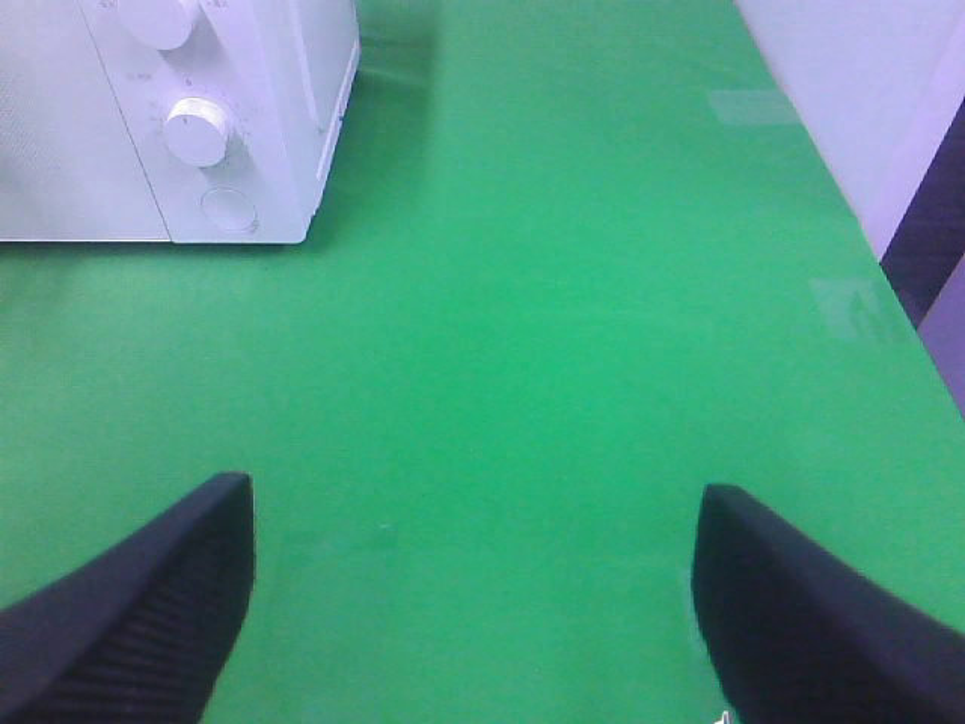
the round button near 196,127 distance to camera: 43.3 centimeters
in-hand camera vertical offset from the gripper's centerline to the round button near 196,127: up 2.8 centimeters
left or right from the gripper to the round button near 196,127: left
